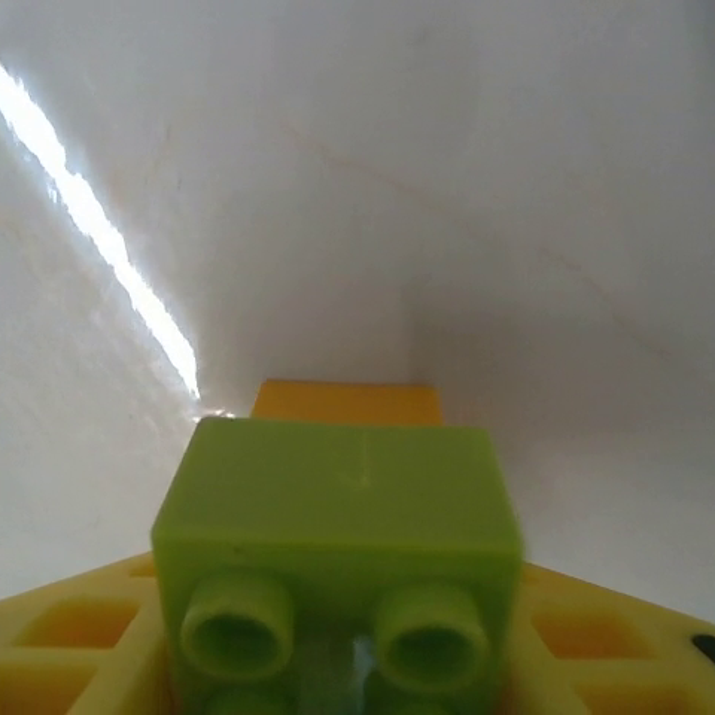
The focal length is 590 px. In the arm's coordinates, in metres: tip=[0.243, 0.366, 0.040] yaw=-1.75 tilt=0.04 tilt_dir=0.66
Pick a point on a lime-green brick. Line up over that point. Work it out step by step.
Lime-green brick: at (341, 514)
Spot straight below the gripper: (335, 475)
Error right in the picture ≈ 0.001 m
Error up in the picture ≈ 0.033 m, ignoring height (the point only appears below the landing spot because of the viewpoint)
Picture right, in the arm's axes = (cos(yaw), sin(yaw)) = (cos(-1.75), sin(-1.75)) = (-0.178, -0.984)
Picture up, in the arm's axes = (-sin(yaw), cos(yaw)) = (0.984, -0.178)
Move = error right · picture right + error up · picture up = 0.001 · (-0.178, -0.984) + 0.033 · (0.984, -0.178) = (0.032, -0.007) m
New position = tip + move = (0.243, 0.366) + (0.032, -0.007) = (0.275, 0.359) m
Distance to move = √(0.032² + (-0.007)²) = 0.033 m
Lined up already (within 0.02 m)? 0.033 ≥ 0.02, so no
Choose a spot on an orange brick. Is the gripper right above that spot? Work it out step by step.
Orange brick: at (349, 399)
Spot straight below the gripper: (335, 475)
Error right in the picture ≈ 0.002 m
Error up in the picture ≈ 0.021 m
Picture right, in the arm's axes = (cos(yaw), sin(yaw)) = (cos(-1.75), sin(-1.75)) = (-0.178, -0.984)
Picture up, in the arm's axes = (-sin(yaw), cos(yaw)) = (0.984, -0.178)
Move = error right · picture right + error up · picture up = 0.002 · (-0.178, -0.984) + 0.021 · (0.984, -0.178) = (0.020, -0.006) m
New position = tip + move = (0.243, 0.366) + (0.020, -0.006) = (0.263, 0.360) m
Distance to move = √(0.020² + (-0.006)²) = 0.021 m
Lined up (within 0.02 m)? 0.021 ≥ 0.02, so no
